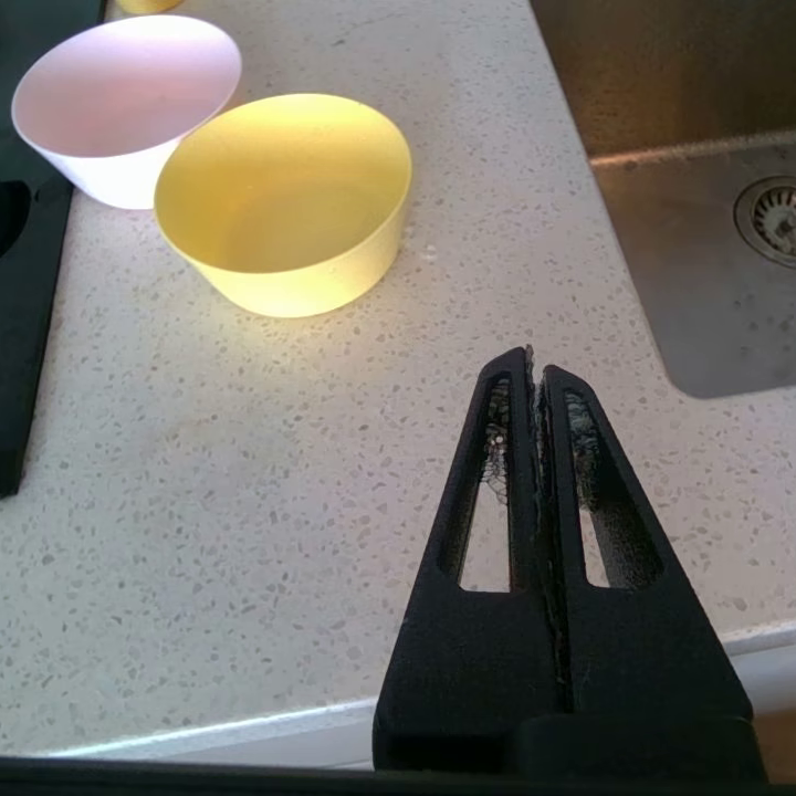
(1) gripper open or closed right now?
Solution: The gripper is closed, or very nearly so, with its fingers together.
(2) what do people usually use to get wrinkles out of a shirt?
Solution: A clothes iron
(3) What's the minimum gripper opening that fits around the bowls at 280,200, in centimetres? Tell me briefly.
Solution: Probably around 11.7 cm.
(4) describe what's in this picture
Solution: A black two-fingered gripper hangs over a pale speckled countertop with a pink bowl and a yellow bowl on it, next to a metal sink.
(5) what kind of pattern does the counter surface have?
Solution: It's pale with small grey speckles scattered all over.
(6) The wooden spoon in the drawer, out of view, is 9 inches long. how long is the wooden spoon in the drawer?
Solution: 9 inches
